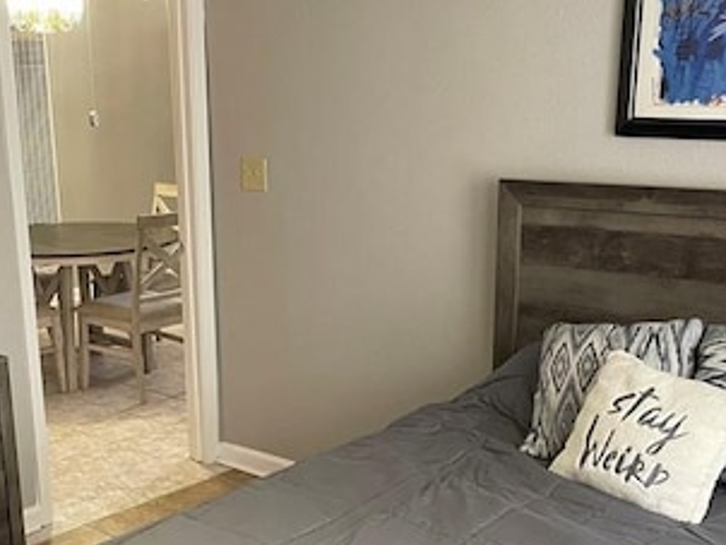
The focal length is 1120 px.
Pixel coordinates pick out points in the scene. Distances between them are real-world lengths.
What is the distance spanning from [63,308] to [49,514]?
69.2 inches

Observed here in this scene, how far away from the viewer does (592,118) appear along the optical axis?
3.34m

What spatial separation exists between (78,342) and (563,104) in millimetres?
3032

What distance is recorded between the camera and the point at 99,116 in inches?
269

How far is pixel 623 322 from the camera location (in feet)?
10.8

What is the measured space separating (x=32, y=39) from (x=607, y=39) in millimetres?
4320

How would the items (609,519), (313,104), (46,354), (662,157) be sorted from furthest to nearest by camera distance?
(46,354), (313,104), (662,157), (609,519)

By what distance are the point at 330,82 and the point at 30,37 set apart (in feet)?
11.1

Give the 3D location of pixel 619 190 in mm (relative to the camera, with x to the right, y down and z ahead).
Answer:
(700, -219, 3251)

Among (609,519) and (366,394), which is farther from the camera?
(366,394)

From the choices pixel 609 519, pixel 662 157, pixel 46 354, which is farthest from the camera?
pixel 46 354

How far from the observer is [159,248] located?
5.13 m

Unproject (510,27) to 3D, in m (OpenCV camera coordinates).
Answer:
(0.42, -0.71, 3.45)

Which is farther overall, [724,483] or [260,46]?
[260,46]

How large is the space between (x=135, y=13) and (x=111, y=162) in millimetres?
880

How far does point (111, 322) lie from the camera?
523 cm

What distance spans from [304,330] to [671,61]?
1595 mm

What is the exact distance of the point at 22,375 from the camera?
3759 millimetres

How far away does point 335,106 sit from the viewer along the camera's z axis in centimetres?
387

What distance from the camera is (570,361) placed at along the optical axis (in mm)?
2953

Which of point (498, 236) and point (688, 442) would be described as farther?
point (498, 236)

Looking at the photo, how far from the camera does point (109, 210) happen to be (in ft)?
22.6

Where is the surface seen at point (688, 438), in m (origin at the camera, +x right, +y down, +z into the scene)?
(0.72, 0.37, 2.57)
